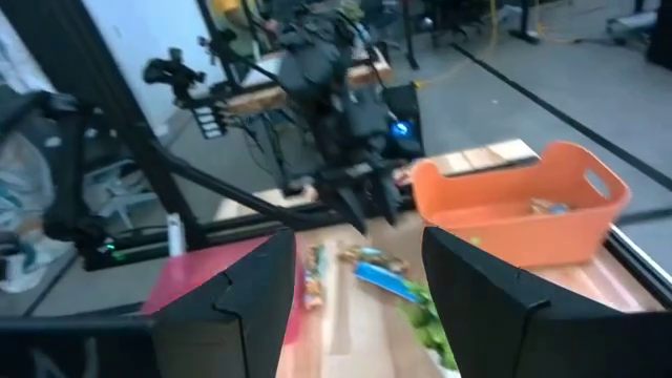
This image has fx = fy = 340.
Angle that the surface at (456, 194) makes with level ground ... 80 degrees
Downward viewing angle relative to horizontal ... 34 degrees
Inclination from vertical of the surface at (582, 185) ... 8 degrees
